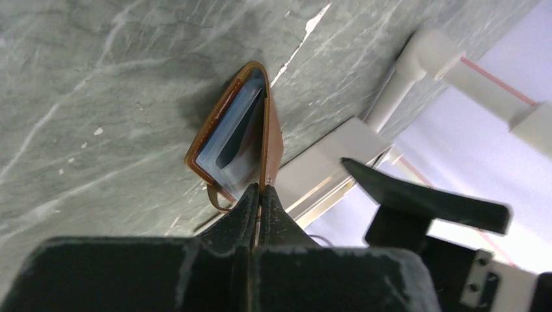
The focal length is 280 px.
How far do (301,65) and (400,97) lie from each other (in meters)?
0.177

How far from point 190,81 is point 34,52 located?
2.57 inches

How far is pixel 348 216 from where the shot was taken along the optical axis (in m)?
0.851

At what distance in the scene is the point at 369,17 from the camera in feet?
0.685

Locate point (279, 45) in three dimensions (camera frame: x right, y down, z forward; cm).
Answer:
(0.3, -6.8, 17.0)

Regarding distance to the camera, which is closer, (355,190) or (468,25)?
(468,25)

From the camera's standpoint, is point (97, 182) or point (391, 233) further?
point (391, 233)

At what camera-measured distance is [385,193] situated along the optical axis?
233 mm

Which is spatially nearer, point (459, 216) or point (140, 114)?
point (140, 114)

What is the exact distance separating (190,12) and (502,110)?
262mm

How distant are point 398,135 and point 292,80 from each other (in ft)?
2.069

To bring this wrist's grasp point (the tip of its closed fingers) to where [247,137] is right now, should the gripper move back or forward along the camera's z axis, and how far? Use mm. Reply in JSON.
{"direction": "forward", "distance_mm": 26}

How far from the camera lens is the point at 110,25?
0.103 metres

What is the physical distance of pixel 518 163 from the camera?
61.8 centimetres

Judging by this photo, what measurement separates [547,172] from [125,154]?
2.608 ft

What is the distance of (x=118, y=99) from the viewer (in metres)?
0.130

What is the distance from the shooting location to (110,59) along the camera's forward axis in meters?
0.113

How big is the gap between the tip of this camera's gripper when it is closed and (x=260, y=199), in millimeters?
28

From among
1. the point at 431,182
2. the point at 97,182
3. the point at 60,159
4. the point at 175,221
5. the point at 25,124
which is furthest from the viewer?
the point at 431,182

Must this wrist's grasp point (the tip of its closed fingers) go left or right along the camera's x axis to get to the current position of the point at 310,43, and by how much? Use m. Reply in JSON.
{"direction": "right", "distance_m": 0.030}

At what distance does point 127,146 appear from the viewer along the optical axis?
155 millimetres

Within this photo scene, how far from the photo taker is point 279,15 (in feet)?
0.500

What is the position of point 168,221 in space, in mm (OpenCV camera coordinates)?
(-100, 59, 261)

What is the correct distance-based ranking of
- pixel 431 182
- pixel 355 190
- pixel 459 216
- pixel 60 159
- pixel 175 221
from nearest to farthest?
pixel 60 159 < pixel 459 216 < pixel 175 221 < pixel 431 182 < pixel 355 190

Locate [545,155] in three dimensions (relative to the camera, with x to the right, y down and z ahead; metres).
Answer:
(0.220, -0.002, 0.226)

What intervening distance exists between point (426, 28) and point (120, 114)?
0.928 ft

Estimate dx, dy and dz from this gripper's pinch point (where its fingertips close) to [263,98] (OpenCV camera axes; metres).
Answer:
(-0.001, -0.054, 0.023)
